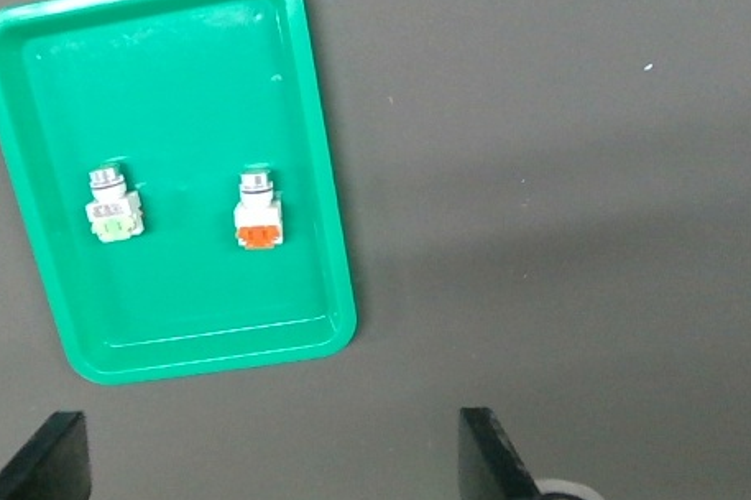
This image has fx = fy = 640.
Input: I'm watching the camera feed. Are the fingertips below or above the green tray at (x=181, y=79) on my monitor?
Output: below
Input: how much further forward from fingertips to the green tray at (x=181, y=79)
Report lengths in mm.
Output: 376
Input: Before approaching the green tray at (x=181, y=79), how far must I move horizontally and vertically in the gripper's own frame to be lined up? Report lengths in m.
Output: 0.101 to the left, 0.138 up
